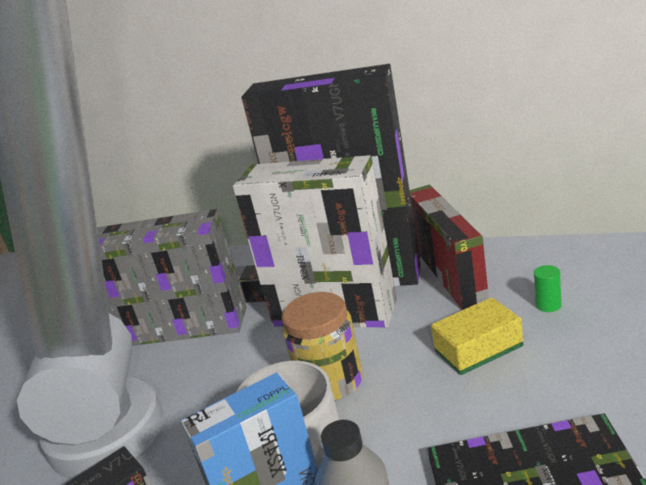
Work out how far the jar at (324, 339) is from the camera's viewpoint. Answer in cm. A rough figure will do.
73 cm

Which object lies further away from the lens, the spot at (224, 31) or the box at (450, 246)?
the spot at (224, 31)

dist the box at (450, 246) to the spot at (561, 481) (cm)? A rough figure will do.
32 cm

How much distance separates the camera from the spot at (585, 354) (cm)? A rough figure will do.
76 cm

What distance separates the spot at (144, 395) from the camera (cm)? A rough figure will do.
79 cm

